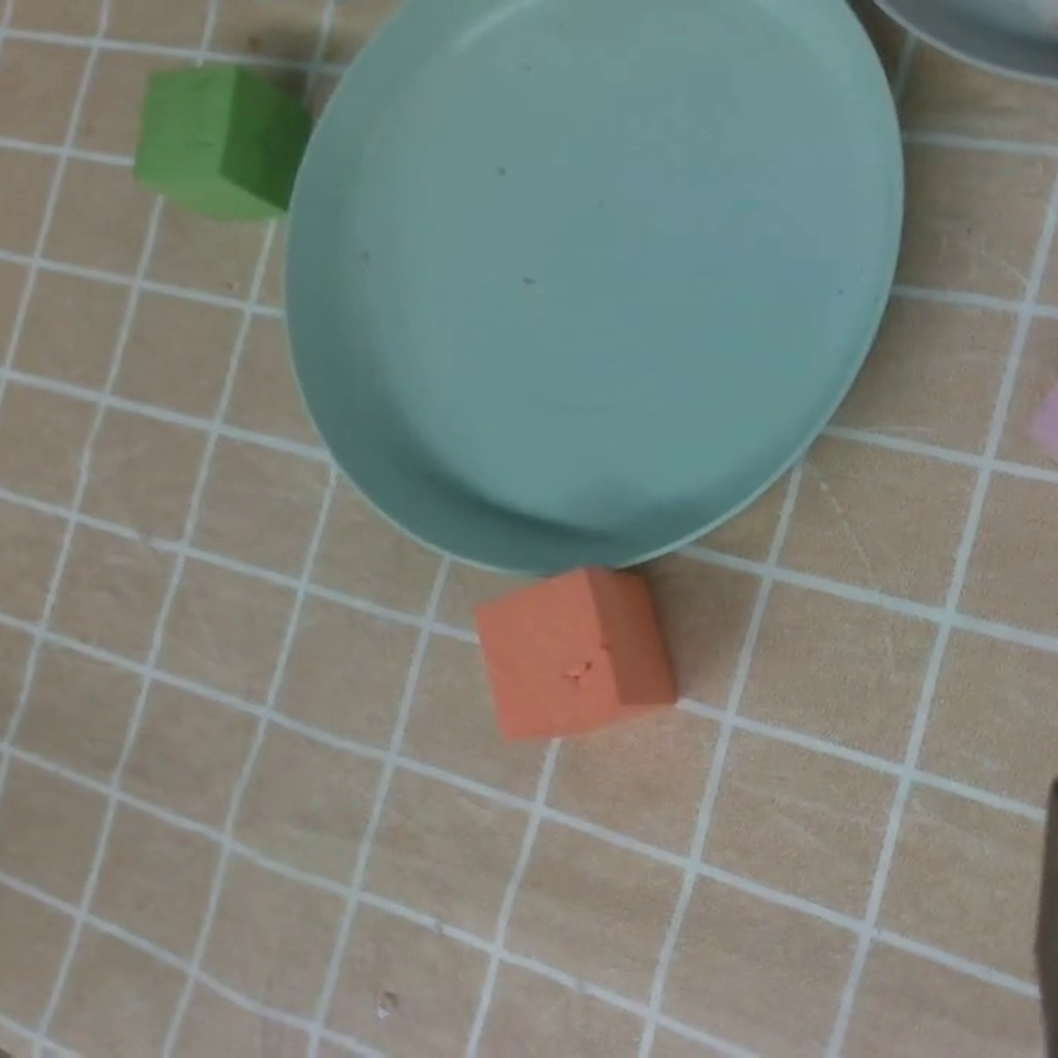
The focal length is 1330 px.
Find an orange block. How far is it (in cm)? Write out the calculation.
Position in the image: (578, 666)
Edges: (488, 677), (659, 628)
Apparent span = sqrt((659 - 488)**2 + (677 - 628)**2) = 178 px
Physical span ~ 4.6 cm
Distance = focal length * physical span / apparent span = 1330 * 4.6 / 178 = 34.4 cm
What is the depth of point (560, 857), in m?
0.363
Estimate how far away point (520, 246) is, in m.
0.388
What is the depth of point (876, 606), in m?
0.338
